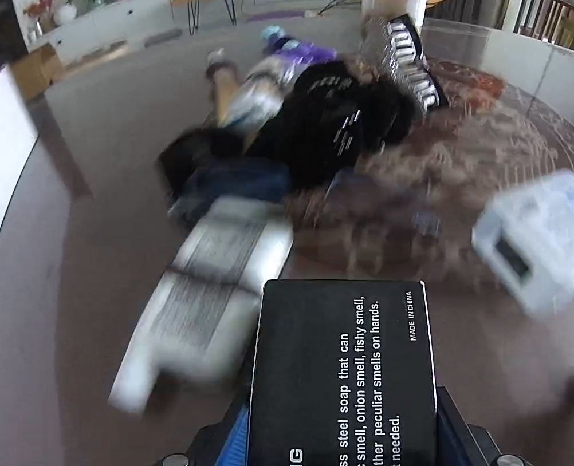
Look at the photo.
Of the spot at x=462, y=139 and the spot at x=337, y=281, the one in front from the camera's view is the spot at x=337, y=281.
Of the two, the spot at x=327, y=44 and the spot at x=234, y=413, the one nearest the camera is the spot at x=234, y=413.
The range from the camera to the spot at x=526, y=324 is 14.7 centimeters.
The camera is separated from the spot at x=476, y=369 by 13.5 centimeters.
The spot at x=556, y=425 lies at roughly 11.0 centimeters from the camera.
